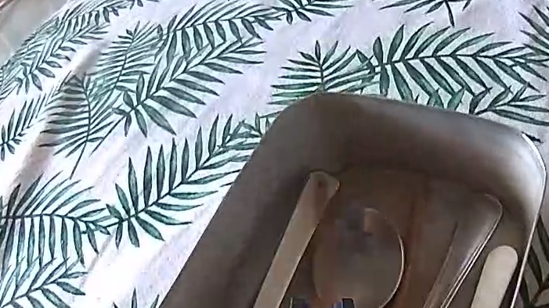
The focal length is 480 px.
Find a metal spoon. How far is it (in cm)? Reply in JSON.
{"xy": [359, 256], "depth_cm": 22.2}
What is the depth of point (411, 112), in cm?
21.1
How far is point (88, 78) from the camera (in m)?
0.394
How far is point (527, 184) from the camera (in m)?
0.189
